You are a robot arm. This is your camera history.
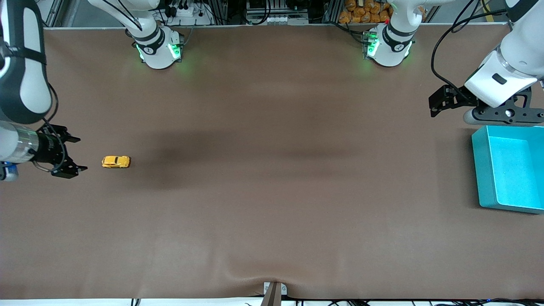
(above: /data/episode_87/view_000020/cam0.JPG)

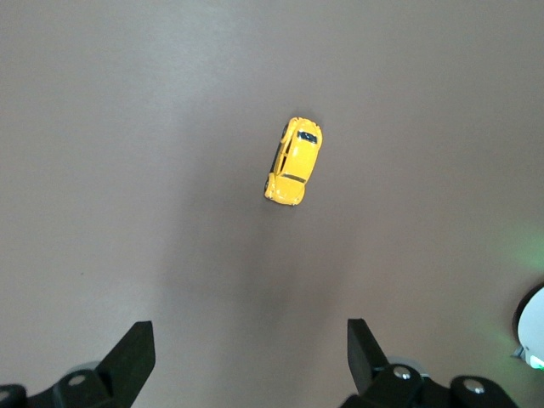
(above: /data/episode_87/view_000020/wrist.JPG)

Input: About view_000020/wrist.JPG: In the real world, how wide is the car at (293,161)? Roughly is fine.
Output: 46 mm
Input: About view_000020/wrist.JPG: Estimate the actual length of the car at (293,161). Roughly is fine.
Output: 108 mm
